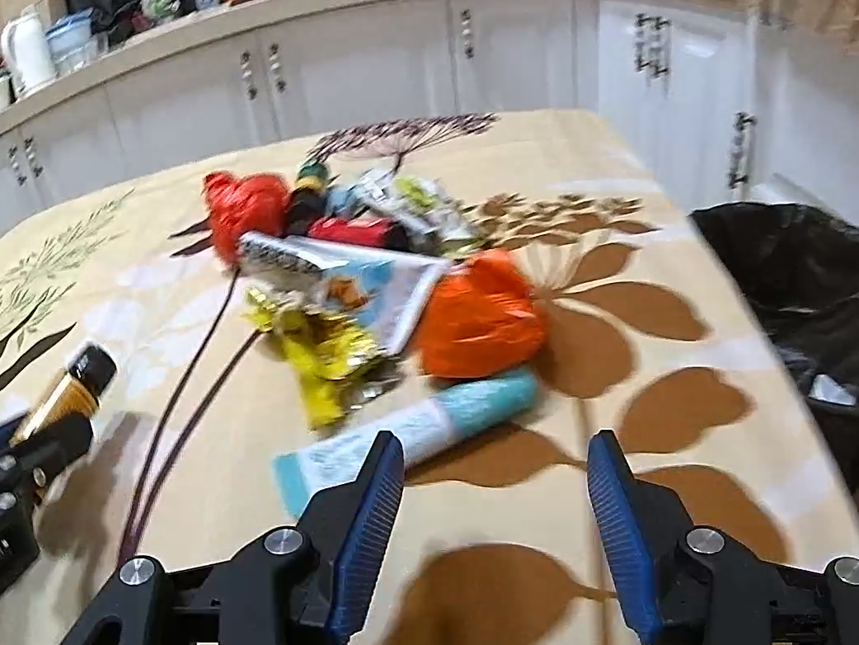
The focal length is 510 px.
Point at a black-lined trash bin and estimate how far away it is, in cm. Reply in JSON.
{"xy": [842, 314], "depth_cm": 40.0}
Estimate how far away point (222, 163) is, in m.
0.436
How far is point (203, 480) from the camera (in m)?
0.154
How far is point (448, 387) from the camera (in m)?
0.183
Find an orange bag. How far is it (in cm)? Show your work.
Location: (483, 314)
Opposite edges: (410, 348), (531, 294)
Size in pixels = sqrt((531 - 410)**2 + (348 - 294)**2) = 133 px
Actual size ~ 4.7 cm
Depth = focal length * actual size / size in pixels = 510 * 4.7 / 133 = 18.0 cm
